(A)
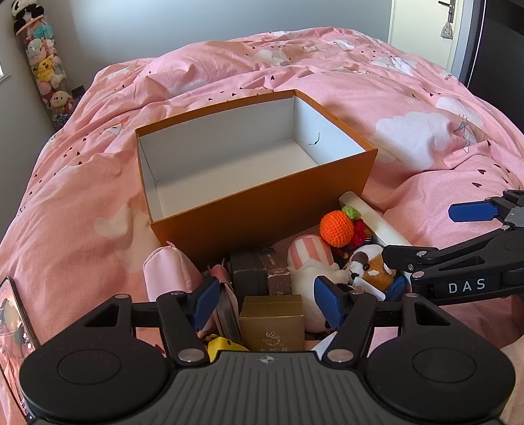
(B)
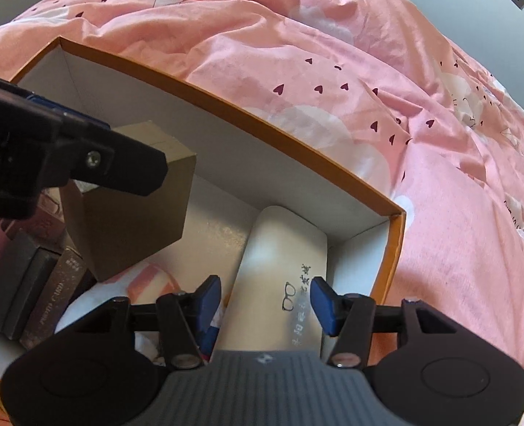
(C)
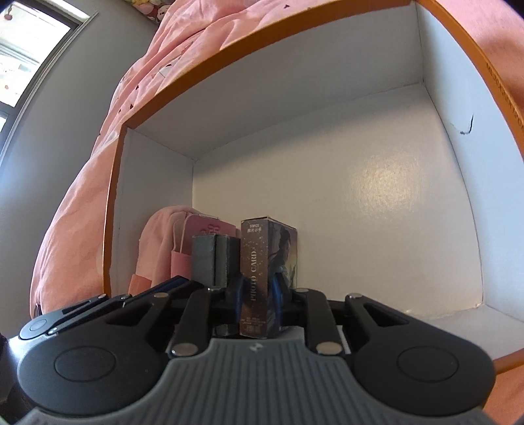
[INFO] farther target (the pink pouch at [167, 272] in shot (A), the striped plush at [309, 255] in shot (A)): the striped plush
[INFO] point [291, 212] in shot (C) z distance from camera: 23 centimeters
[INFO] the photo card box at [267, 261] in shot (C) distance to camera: 15 centimeters
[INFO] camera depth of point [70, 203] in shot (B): 10 centimeters
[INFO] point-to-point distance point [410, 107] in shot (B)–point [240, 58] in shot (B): 25 centimeters
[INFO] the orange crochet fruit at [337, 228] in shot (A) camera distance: 27 centimeters
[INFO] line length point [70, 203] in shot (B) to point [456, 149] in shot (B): 43 centimeters
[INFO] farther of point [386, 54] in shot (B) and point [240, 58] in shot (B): point [386, 54] in shot (B)
